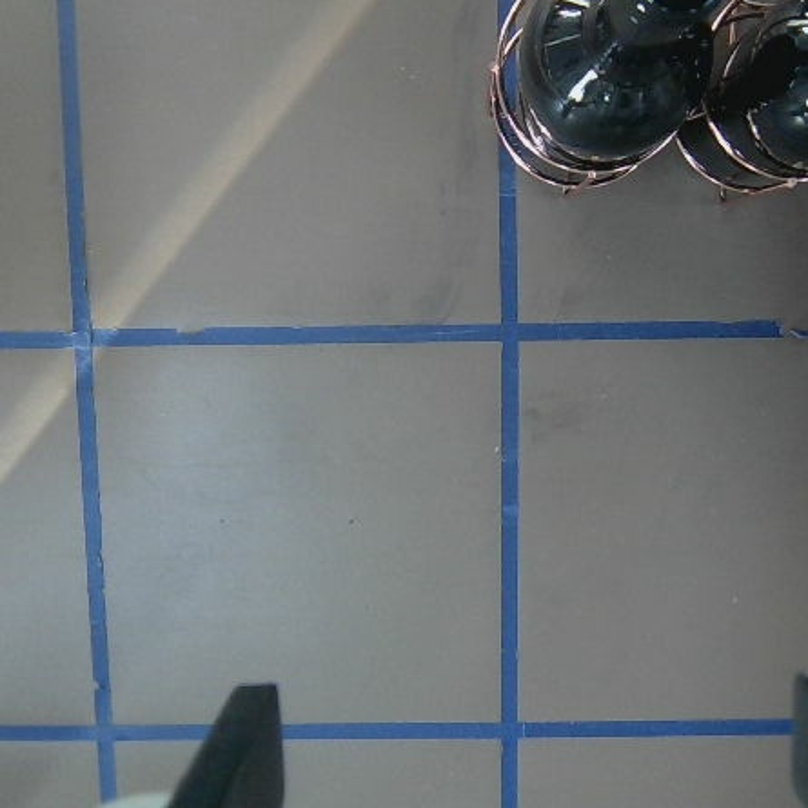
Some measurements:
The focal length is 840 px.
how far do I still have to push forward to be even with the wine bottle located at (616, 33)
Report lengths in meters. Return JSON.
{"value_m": 0.125}
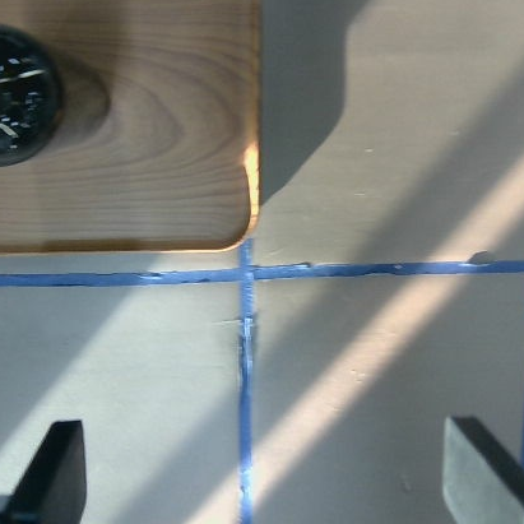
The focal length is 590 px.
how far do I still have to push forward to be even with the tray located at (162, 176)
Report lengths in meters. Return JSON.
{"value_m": 0.304}
